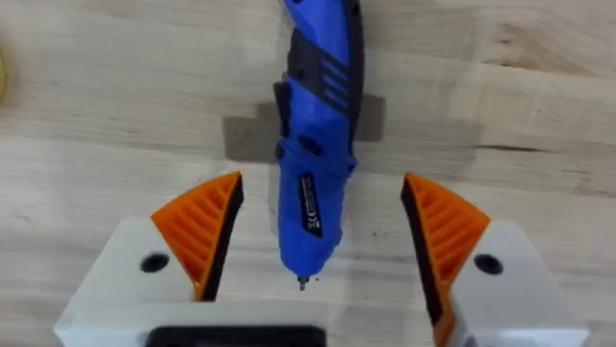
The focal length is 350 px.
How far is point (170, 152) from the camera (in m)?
0.265
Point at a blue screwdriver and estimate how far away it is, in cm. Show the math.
Pixel: (320, 88)
Endpoints: (277, 145), (352, 145)
Apparent span = 352 − 277 = 75 px
Real span ≈ 4.9 cm
Distance from the camera = focal length × real span ÷ apparent span = 350 × 4.9 ÷ 75 = 22.9 cm
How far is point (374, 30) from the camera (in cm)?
22.9
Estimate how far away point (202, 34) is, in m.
0.229
